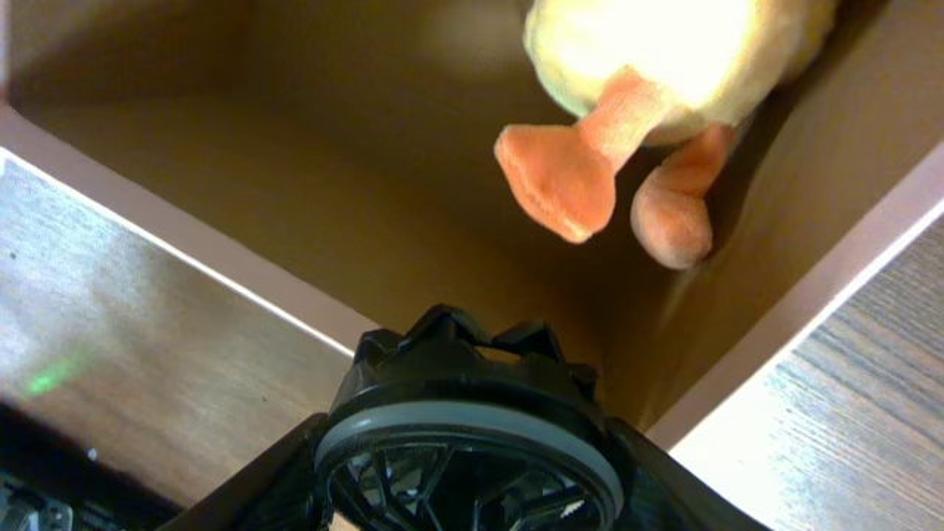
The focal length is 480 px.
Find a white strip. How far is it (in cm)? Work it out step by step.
Position in the image: (99, 189)
Edges: (169, 251), (190, 216)
Apparent size = sqrt((190 - 169)^2 + (251 - 216)^2) = 41 px
Physical size: about 1.0 cm
Distance from the camera = focal length * physical size / apparent size = 480 * 1.0 / 41 = 11.7 cm
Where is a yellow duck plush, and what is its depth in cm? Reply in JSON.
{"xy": [660, 68], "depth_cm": 11.4}
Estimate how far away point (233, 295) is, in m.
0.250
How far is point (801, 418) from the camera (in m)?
0.205
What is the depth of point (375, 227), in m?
0.166
